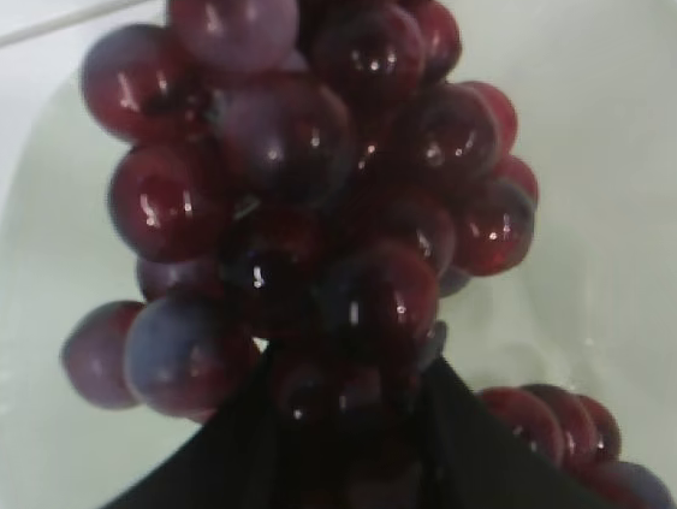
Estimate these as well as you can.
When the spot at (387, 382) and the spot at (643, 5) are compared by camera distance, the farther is the spot at (643, 5).
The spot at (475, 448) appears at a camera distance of 8.0 centimeters.
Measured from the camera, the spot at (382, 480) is 8.8 centimeters away.
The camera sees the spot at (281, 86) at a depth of 9.0 centimeters.
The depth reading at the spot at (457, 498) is 7.2 centimeters.
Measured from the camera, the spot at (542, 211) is 18.7 centimeters away.
